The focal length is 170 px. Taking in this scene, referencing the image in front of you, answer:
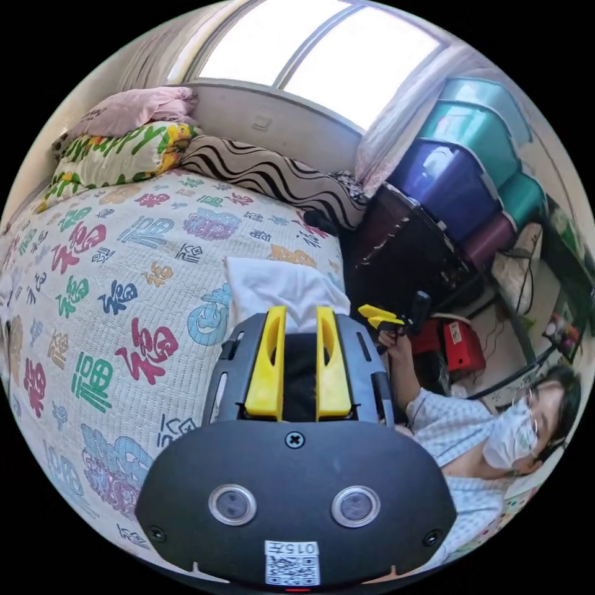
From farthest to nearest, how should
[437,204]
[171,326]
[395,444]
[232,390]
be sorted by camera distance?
[437,204] → [171,326] → [232,390] → [395,444]

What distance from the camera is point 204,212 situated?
1.764 feet

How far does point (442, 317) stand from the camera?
798mm

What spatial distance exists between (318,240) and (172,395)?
75.6 centimetres

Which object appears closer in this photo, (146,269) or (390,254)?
(146,269)

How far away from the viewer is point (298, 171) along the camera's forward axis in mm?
756

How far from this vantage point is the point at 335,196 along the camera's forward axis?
83.3cm

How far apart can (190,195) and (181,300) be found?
21.28 inches

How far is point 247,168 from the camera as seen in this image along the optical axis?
0.73 metres

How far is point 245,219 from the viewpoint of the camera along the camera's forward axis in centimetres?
61.4

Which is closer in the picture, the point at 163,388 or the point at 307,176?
the point at 163,388

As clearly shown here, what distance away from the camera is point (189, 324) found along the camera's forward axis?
31.8 centimetres

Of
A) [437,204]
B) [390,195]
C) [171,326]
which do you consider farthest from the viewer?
[390,195]

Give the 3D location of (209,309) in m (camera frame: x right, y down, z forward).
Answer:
(-0.202, 0.015, 0.357)

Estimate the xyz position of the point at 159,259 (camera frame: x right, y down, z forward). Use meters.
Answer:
(-0.365, -0.113, 0.356)

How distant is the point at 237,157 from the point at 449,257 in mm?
1181

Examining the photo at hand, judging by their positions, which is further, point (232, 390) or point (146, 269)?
point (146, 269)

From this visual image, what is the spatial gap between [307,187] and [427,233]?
637 mm

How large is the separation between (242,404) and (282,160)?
3.353 ft

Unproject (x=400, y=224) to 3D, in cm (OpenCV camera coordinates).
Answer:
(41.4, -32.2, 59.7)

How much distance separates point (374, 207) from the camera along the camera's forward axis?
824 mm

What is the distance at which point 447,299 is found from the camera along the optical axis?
0.77 metres

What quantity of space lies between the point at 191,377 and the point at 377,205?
3.456ft
